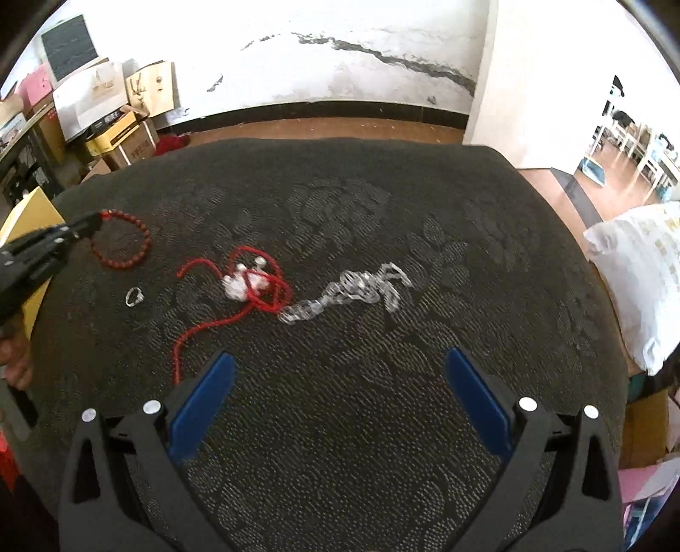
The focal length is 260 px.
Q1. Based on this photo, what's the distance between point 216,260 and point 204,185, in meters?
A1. Approximately 0.118 meters.

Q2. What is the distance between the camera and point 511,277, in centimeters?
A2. Approximately 17.8 centimeters.

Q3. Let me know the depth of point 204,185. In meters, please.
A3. Approximately 0.249 meters.

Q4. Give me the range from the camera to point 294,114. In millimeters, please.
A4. Approximately 1255 millimeters.

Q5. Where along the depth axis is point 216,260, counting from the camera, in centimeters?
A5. Approximately 19.3 centimeters.

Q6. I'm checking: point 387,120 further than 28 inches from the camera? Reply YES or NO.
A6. YES.

